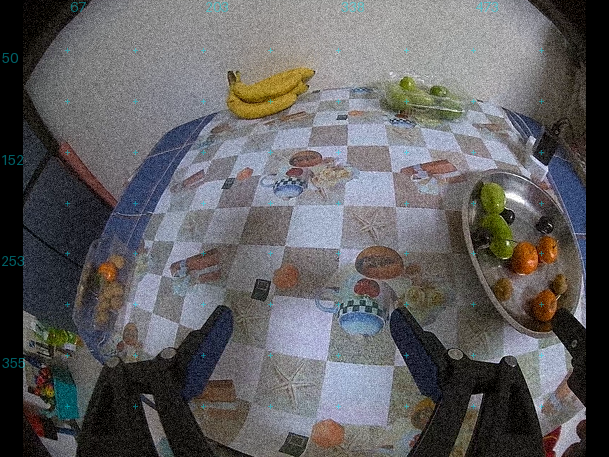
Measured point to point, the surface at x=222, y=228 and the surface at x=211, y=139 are 28.8 cm apart.
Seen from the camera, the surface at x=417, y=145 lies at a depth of 30.4 cm.
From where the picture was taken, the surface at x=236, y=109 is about 45.0 cm away.
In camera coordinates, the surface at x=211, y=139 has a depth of 46.4 cm.
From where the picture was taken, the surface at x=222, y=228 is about 30.4 cm away.
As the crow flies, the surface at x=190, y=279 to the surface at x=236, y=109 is 39.7 cm.
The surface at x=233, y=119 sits 49.3 cm from the camera.
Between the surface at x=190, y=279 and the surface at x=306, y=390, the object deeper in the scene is the surface at x=190, y=279.
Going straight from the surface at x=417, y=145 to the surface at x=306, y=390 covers 36.8 cm.
